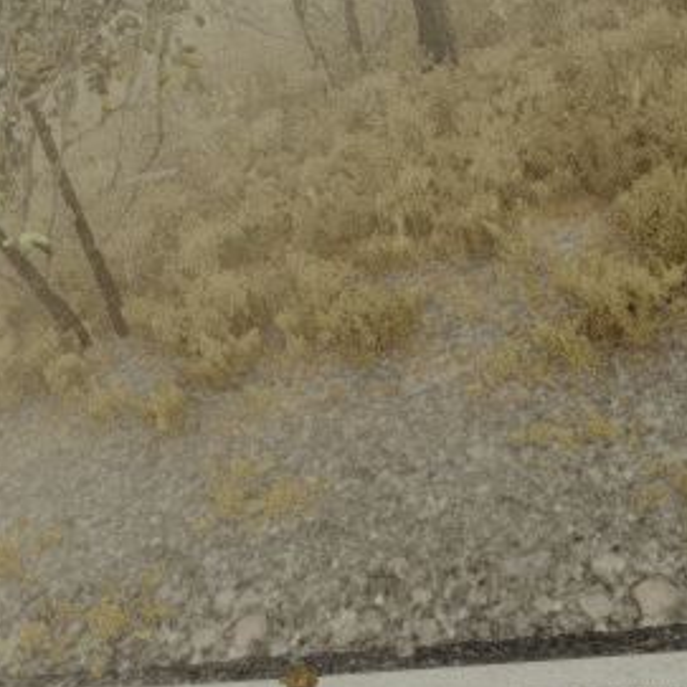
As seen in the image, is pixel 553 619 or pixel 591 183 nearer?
pixel 553 619

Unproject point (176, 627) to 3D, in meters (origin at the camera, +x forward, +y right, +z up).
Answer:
(4.49, -0.90, -1.49)

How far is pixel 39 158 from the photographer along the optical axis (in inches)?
415

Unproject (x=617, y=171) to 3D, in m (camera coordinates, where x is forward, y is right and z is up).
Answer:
(6.48, 2.22, 1.42)

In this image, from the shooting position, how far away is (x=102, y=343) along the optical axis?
697 centimetres

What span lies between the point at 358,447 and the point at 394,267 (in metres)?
1.88

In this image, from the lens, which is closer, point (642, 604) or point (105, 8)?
point (642, 604)

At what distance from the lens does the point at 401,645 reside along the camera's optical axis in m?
3.99

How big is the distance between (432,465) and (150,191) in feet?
14.8

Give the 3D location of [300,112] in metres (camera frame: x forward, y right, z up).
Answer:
(9.38, -0.51, 2.76)

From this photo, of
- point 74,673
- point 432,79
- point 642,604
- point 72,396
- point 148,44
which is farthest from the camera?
point 432,79

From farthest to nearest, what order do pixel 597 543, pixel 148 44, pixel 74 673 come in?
pixel 148 44 > pixel 74 673 > pixel 597 543

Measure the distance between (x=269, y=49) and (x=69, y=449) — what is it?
6570 millimetres

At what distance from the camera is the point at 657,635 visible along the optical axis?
11.9 feet

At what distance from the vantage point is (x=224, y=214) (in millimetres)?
8472

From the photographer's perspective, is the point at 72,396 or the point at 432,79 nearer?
the point at 72,396

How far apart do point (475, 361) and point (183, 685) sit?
2581 mm

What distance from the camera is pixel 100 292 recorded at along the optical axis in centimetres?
725

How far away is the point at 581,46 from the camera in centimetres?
804

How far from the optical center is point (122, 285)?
771 cm

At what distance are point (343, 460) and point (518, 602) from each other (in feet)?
4.77

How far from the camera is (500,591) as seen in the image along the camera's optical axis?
160 inches

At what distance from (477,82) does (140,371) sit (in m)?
4.79
